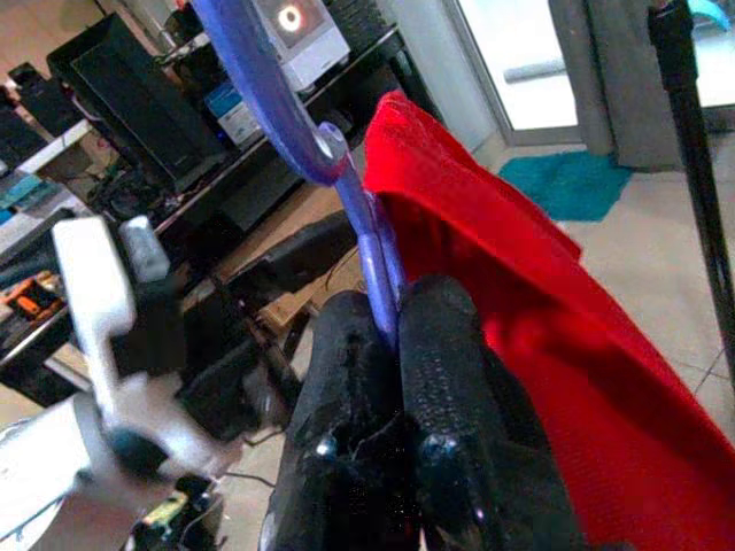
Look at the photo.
Which is closer to where the photo was taken from, the spot at (687, 88) or the spot at (377, 185)?
A. the spot at (687, 88) B. the spot at (377, 185)
=> B
The spot at (681, 138) is how far from the camera?
A. 0.988 metres B. 0.501 metres C. 0.254 metres
=> B
What depth would a depth sensor at the camera report for the spot at (565, 28)?
A. 0.528 metres B. 1.061 metres
=> B
Guess how far the spot at (687, 133) is from the lens.
A. 0.225 metres B. 0.490 metres
=> B
